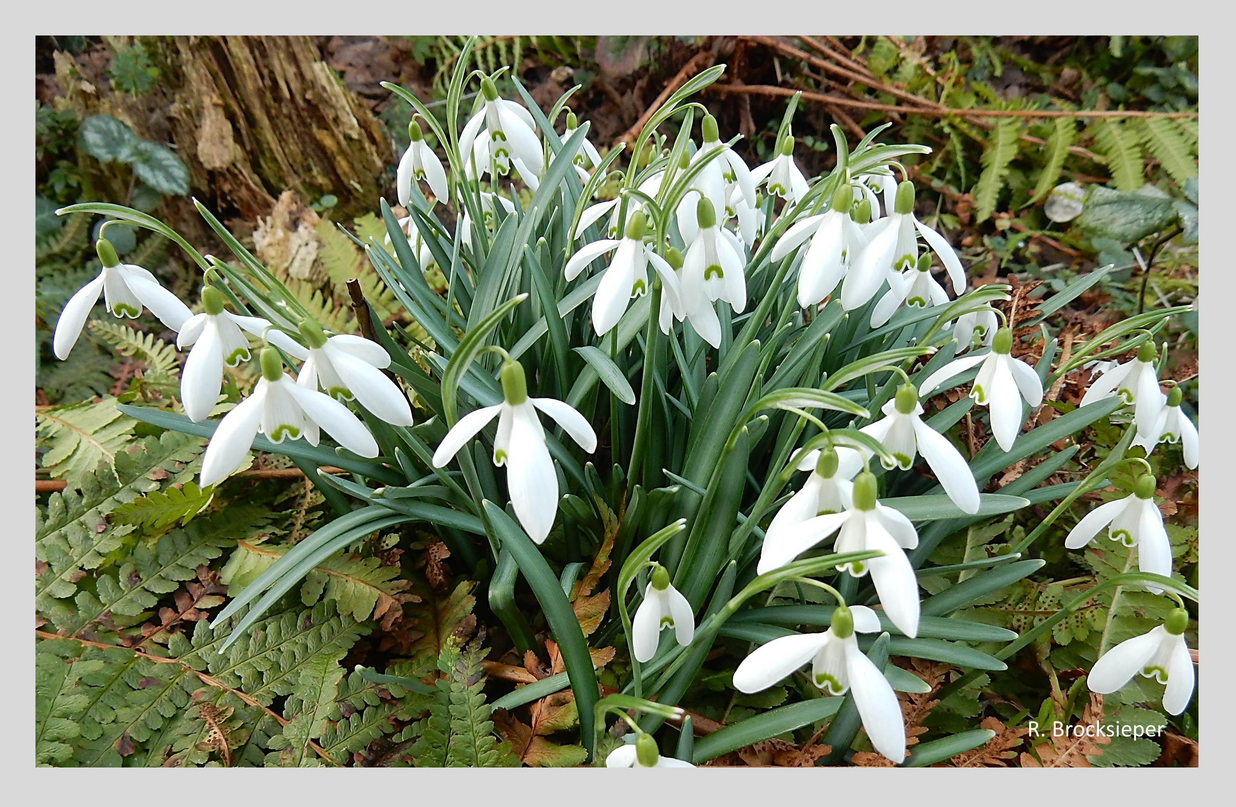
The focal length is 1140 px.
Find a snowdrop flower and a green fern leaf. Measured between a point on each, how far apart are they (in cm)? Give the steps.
Snowdrop flower: pixel (522, 448), depth ≈ 16.8 cm
Green fern leaf: pixel (89, 513), depth ≈ 24.4 cm
Gap in the image plane ≈ 10.1 cm
Depth gap = 24.4 - 16.8 = 7.6 cm
Total distance = √(gap in the image plane² + depth gap²) = √(10.1² + 7.6²) = 12.6 cm
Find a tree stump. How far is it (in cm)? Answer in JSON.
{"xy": [268, 123], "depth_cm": 37.6}
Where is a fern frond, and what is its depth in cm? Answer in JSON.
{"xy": [995, 166], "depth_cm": 39.9}
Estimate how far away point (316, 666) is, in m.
0.22
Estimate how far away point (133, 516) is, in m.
0.24
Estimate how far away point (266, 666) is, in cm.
22.0
